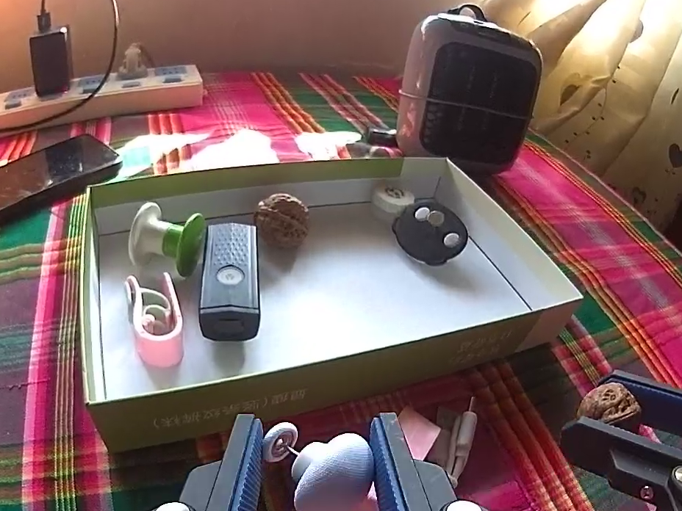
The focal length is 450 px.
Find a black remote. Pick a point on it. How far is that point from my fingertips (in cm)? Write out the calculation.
Where the fingertips would meet: at (313, 429), depth ≈ 13.1 cm
Black remote: at (231, 314), depth ≈ 19.3 cm
Forward = object depth − fingertip depth = 19.3 − 13.1 = 6.2 cm
Right of the fingertips ≈ -3.6 cm
Down from the fingertips ≈ -3.4 cm
Straight-line distance = √(forward² + right² + down²) = √(6.2² + (-3.6)² + (-3.4)²) = 7.9 cm
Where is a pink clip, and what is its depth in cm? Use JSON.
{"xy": [157, 321], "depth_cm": 19.5}
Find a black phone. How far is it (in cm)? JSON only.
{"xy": [63, 169], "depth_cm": 28.2}
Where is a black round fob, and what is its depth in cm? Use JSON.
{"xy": [426, 228], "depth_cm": 26.5}
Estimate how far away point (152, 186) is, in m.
0.24
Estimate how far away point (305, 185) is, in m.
0.28
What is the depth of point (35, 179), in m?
0.27
